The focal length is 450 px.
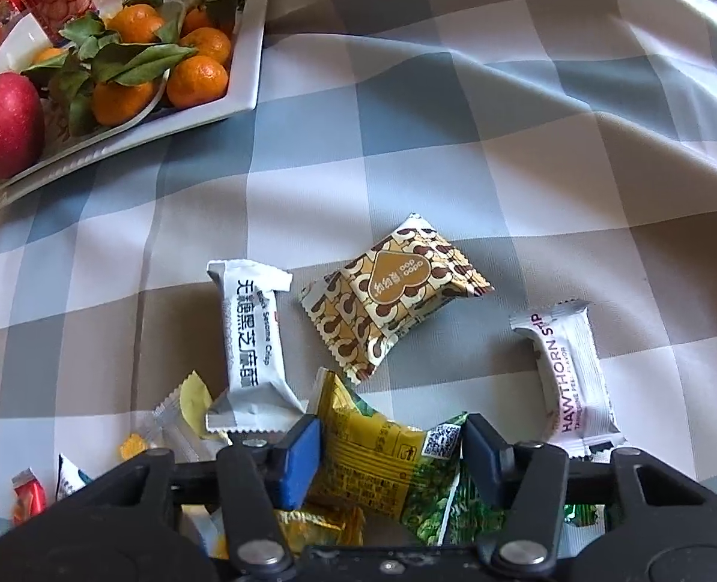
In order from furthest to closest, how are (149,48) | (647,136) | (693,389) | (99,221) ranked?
(99,221) → (149,48) → (647,136) → (693,389)

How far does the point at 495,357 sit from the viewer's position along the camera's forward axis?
176mm

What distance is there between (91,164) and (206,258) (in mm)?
151

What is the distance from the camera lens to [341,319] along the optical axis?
0.608ft

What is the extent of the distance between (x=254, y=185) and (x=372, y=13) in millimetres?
152

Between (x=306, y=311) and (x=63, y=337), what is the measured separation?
153 mm

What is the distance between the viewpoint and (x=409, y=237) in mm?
185

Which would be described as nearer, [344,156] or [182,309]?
[182,309]

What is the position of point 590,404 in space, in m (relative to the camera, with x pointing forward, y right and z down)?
(0.149, 0.087, 0.042)

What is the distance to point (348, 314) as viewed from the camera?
0.182 m

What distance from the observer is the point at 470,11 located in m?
0.250

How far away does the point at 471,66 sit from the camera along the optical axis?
22.2 cm

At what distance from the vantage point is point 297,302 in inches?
7.95

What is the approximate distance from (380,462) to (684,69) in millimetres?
281

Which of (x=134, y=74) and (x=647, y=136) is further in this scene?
(x=134, y=74)

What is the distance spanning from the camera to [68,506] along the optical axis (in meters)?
0.060

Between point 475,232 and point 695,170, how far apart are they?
12.0 cm

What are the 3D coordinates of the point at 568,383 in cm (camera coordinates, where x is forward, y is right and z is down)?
(15.2, 7.8, 3.4)

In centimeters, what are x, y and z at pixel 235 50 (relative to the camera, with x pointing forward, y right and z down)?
(26.5, -8.6, -16.3)

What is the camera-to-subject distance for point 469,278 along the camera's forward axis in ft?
0.583

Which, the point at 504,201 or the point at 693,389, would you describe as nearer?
the point at 693,389

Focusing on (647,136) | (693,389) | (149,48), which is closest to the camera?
(693,389)

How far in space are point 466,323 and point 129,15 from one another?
306 mm
